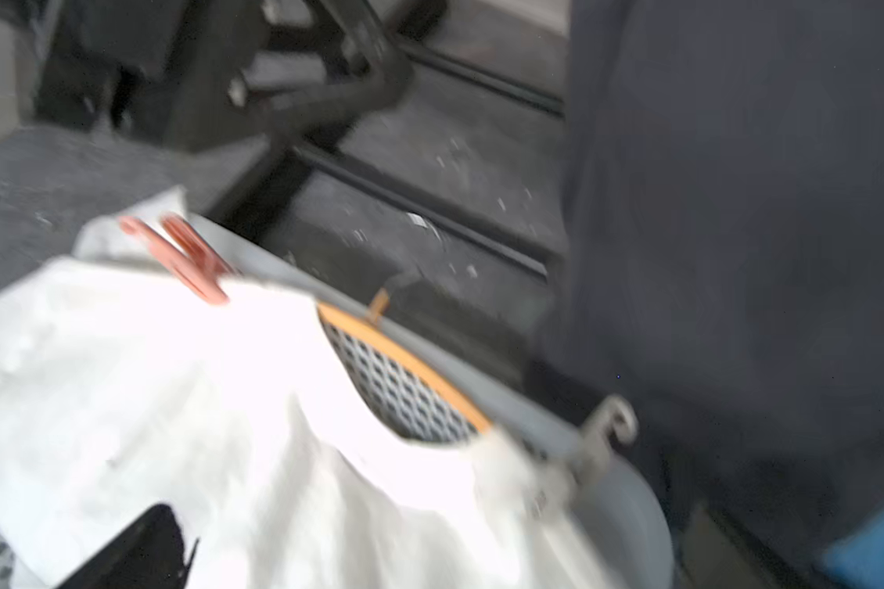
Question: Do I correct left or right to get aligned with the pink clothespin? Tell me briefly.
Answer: Left for the pink clothespin.

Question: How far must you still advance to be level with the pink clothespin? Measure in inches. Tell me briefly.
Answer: Close to 7.3 in.

